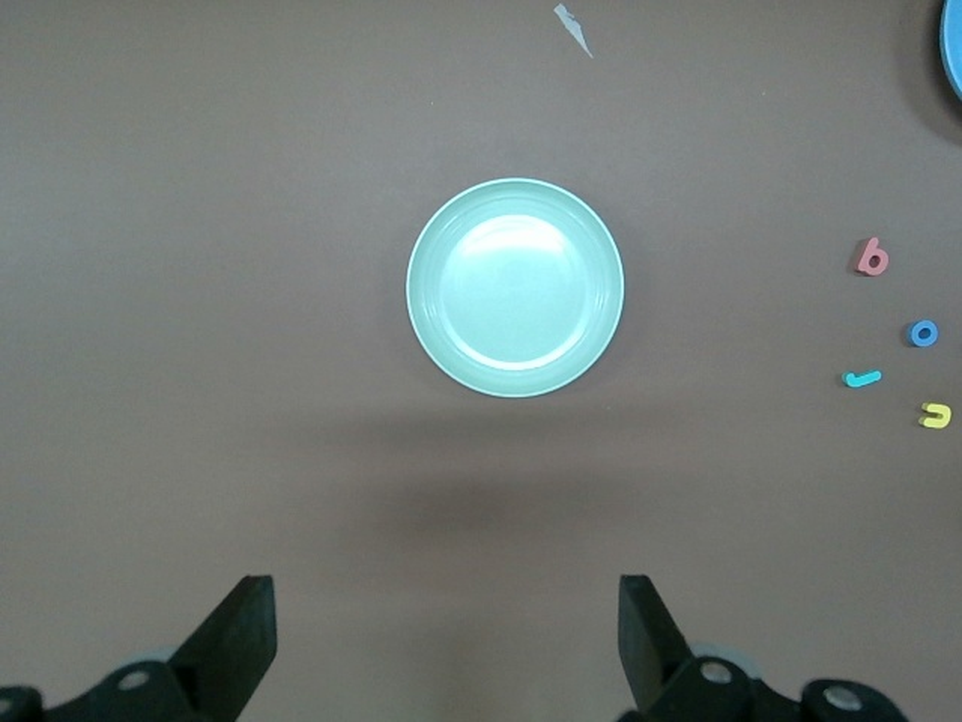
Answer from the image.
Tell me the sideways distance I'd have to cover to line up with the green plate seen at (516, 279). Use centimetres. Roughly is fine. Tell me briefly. My estimate is 4 centimetres to the right.
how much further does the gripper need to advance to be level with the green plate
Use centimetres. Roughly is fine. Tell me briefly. Approx. 40 centimetres.
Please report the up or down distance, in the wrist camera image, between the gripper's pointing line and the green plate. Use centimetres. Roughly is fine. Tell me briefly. Roughly 11 centimetres up.
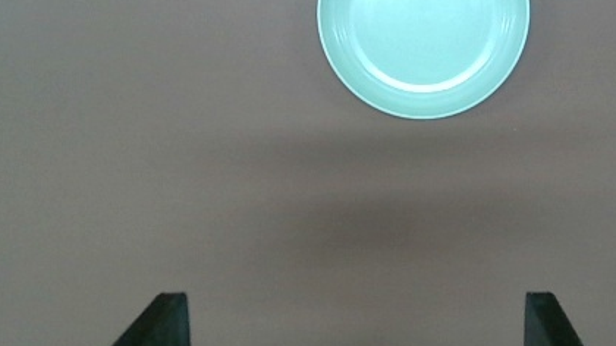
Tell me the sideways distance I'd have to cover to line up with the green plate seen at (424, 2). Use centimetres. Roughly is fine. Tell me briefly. My estimate is 4 centimetres to the right.
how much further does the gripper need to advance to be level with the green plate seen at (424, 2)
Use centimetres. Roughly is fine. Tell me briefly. Approx. 40 centimetres.
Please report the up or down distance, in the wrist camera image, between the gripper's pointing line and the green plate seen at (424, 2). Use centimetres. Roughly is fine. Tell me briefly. Roughly 11 centimetres up.
